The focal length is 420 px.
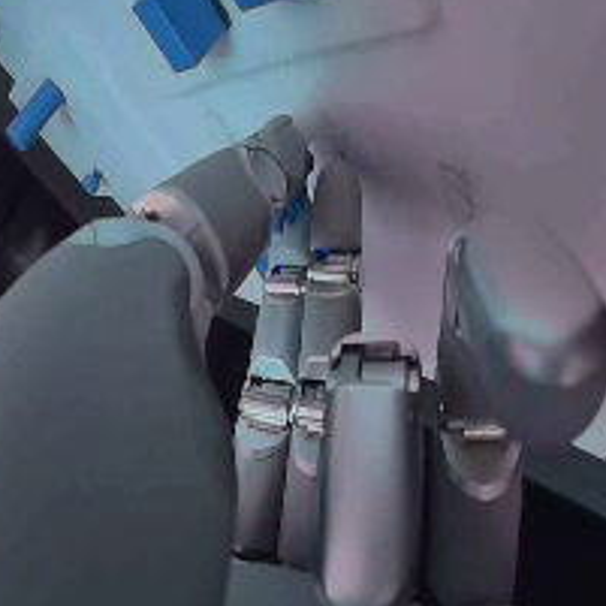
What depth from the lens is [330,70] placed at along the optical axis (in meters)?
0.11

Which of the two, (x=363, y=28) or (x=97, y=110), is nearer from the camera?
(x=363, y=28)

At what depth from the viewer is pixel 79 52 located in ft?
0.59

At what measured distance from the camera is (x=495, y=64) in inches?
3.43

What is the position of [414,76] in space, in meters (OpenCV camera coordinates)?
(0.031, -0.046, 0.101)

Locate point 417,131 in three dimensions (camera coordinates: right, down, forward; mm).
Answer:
(34, -39, 114)

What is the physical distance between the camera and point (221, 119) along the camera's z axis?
0.16m

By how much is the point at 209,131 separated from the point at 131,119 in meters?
0.06

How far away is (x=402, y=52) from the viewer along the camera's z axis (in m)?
0.10

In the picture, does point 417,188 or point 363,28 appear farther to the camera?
point 417,188

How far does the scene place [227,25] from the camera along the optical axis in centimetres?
10.9

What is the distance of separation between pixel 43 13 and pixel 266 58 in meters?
0.15

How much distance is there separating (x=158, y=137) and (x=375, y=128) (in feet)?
0.43

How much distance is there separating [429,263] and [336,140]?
51mm

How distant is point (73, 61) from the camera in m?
0.18

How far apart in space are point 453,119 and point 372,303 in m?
0.11

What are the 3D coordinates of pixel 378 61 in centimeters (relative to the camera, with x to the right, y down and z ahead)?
(2.2, -5.1, 10.4)

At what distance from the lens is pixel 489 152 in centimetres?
10.5

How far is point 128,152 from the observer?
23.4 cm

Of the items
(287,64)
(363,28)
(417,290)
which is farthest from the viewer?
(417,290)

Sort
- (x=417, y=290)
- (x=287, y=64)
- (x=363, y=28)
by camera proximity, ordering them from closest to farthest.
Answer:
(x=363, y=28) < (x=287, y=64) < (x=417, y=290)

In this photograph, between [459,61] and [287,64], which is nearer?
[459,61]
